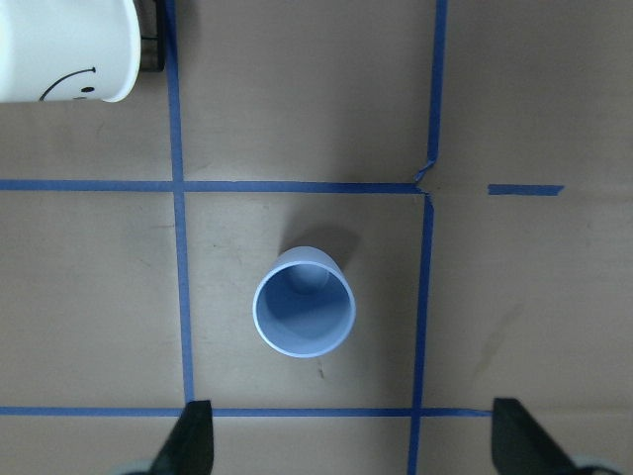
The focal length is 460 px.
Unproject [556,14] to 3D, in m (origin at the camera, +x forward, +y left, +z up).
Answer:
(0.410, -0.212, 0.200)

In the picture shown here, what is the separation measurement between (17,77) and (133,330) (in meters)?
0.272

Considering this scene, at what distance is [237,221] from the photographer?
0.443 metres

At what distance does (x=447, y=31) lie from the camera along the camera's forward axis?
0.411 meters

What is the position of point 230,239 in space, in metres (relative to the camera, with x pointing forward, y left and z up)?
(0.447, 0.088, -0.003)

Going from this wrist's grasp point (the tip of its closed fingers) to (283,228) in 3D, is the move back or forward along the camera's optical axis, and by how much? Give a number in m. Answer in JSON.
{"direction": "forward", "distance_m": 0.286}

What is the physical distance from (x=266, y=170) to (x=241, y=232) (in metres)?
0.065

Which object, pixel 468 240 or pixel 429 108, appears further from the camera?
pixel 468 240

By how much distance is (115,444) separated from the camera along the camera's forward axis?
0.493 m

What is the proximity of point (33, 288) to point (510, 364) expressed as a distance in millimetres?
495

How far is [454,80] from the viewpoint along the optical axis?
0.420 meters

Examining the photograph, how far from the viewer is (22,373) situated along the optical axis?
472 millimetres

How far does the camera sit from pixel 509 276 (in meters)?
0.462

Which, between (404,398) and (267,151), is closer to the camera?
(267,151)

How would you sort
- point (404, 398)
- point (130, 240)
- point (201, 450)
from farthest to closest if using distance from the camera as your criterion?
point (404, 398)
point (130, 240)
point (201, 450)

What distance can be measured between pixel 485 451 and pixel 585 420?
0.375 feet

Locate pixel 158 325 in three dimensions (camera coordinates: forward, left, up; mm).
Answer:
(464, 164, -90)

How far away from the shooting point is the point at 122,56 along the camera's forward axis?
0.311 m

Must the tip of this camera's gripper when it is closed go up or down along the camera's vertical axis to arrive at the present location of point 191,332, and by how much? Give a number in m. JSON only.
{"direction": "down", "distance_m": 0.039}

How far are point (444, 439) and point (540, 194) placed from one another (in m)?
0.281

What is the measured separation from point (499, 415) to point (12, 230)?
0.467 meters

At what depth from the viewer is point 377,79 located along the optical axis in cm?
41.8

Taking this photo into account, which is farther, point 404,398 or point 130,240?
point 404,398

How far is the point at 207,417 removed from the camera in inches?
5.41

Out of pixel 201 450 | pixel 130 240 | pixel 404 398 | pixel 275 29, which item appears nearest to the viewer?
pixel 201 450

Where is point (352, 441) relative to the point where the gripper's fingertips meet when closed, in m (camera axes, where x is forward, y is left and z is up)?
(0.339, -0.023, -0.165)

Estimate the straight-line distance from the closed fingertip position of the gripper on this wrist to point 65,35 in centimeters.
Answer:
27.5
